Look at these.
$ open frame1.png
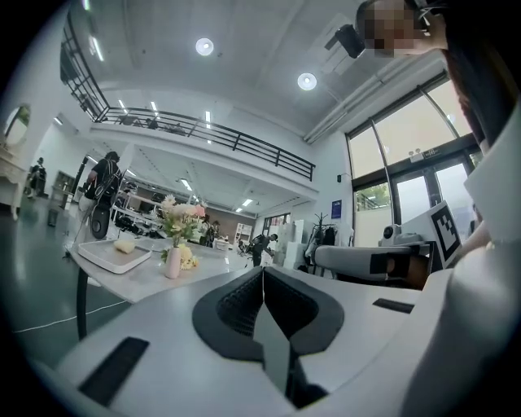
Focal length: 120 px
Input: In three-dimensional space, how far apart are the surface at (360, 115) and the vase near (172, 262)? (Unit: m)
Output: About 4.33 meters
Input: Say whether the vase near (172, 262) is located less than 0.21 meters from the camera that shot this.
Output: No
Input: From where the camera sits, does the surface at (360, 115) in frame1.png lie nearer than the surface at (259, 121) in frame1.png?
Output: Yes
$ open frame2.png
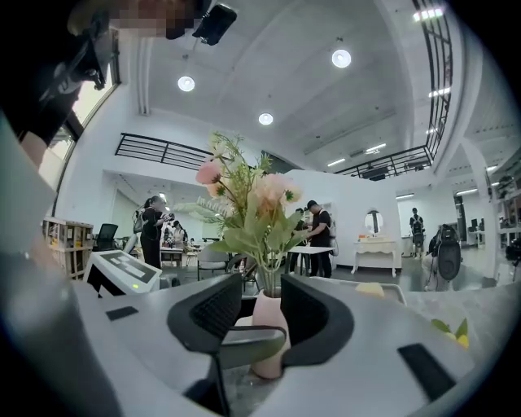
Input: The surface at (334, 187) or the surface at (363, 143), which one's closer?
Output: The surface at (334, 187)
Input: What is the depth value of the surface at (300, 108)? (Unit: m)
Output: About 3.80 meters
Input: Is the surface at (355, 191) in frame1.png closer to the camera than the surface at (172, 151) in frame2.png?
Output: Yes
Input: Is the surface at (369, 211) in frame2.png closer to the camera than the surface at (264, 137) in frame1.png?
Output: Yes
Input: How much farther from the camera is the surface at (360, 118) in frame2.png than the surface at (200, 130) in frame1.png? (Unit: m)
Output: 0.74 meters
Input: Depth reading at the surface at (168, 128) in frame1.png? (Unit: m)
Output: About 2.41 meters
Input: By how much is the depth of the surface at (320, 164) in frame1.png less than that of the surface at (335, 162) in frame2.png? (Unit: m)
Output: 3.00 meters
